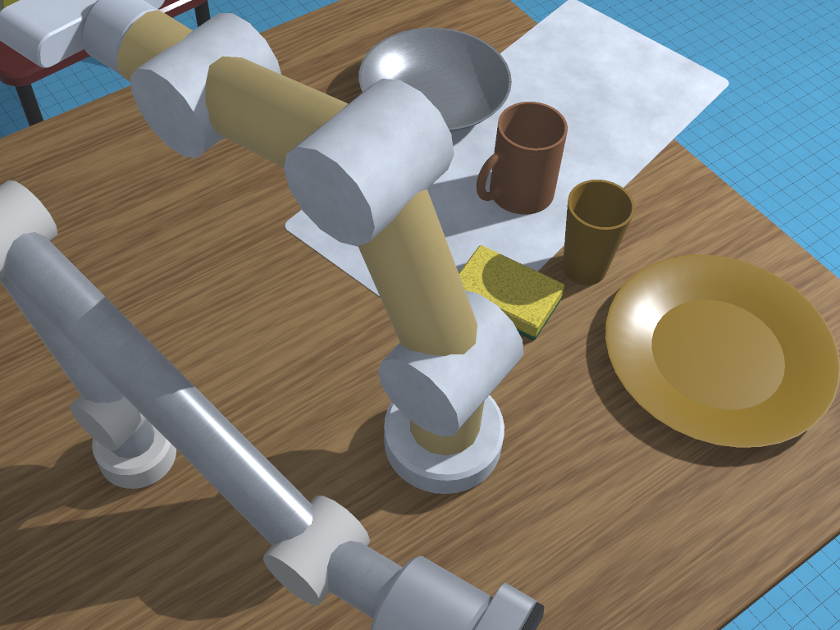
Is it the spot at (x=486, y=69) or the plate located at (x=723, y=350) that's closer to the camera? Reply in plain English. Between the spot at (x=486, y=69) and the plate located at (x=723, y=350), the one more in the foreground is the plate located at (x=723, y=350).
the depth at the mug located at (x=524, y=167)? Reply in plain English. The mug located at (x=524, y=167) lies at roughly 110.8 centimeters from the camera.
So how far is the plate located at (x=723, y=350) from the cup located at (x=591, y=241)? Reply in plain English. Between the plate located at (x=723, y=350) and the cup located at (x=591, y=241), the distance is 17.9 centimeters.
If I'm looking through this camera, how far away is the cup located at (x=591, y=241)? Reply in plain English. The camera is separated from the cup located at (x=591, y=241) by 104.2 centimeters.
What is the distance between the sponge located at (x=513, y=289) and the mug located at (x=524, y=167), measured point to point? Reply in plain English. The sponge located at (x=513, y=289) and the mug located at (x=524, y=167) sit about 13.7 centimeters from each other.
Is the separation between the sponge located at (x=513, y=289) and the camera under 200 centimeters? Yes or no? yes
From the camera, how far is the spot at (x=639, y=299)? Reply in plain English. The camera sees the spot at (x=639, y=299) at a depth of 108.7 centimeters.
